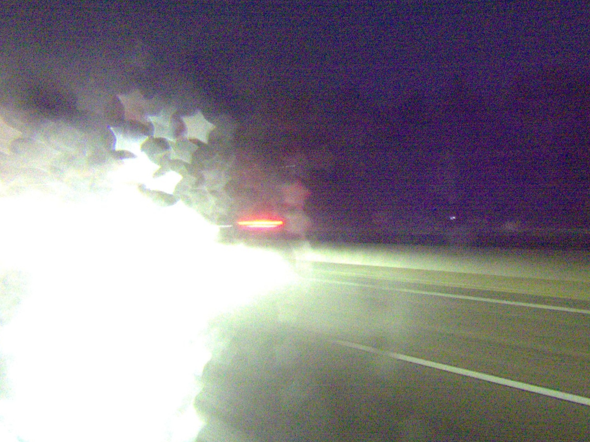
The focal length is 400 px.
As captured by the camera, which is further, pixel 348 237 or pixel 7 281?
pixel 348 237

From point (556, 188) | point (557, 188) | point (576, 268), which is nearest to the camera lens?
point (576, 268)

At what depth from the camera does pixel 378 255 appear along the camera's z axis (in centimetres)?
1069

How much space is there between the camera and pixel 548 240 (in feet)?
32.2

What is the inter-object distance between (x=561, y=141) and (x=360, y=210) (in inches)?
715

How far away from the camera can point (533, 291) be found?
7.89 m

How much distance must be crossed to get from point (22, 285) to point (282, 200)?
91.8ft

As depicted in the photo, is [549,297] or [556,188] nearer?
[549,297]

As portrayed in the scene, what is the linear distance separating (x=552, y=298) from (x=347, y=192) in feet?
109

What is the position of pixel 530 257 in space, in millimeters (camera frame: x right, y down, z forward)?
(4934, 738, 8105)

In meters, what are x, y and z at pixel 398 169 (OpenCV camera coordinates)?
(9.47, -4.60, 35.91)

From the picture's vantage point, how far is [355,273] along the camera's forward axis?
434 inches

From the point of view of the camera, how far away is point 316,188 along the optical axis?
43.8 metres

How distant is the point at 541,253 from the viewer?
7.99m

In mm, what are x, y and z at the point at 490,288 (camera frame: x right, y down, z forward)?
(4252, 1433, 8464)

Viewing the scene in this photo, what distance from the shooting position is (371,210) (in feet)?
122

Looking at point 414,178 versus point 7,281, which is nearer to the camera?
point 7,281

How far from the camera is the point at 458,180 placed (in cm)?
3709

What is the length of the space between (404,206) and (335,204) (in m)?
6.90

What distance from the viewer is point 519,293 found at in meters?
8.01

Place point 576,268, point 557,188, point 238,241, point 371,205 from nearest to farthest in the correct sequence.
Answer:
point 576,268, point 238,241, point 557,188, point 371,205

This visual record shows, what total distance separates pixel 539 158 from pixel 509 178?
5.10 m

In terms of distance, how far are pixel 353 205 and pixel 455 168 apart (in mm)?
10211
